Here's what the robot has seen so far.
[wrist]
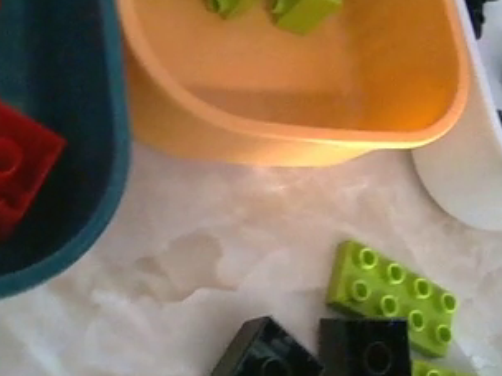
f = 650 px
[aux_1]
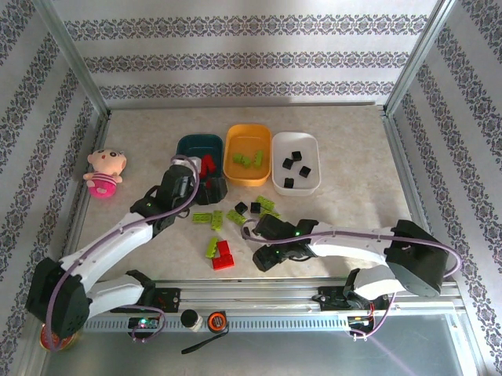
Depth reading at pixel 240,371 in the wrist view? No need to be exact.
Approximately 25 cm
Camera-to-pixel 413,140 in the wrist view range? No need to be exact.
Approximately 26 cm
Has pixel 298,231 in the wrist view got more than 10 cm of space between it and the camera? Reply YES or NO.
YES
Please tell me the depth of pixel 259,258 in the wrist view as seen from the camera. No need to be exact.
Approximately 29 cm
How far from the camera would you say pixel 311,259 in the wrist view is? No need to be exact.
Approximately 30 cm
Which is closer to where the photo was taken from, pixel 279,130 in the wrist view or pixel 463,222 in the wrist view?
Pixel 279,130 in the wrist view
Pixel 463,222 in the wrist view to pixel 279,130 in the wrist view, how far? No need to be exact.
Approximately 16 cm
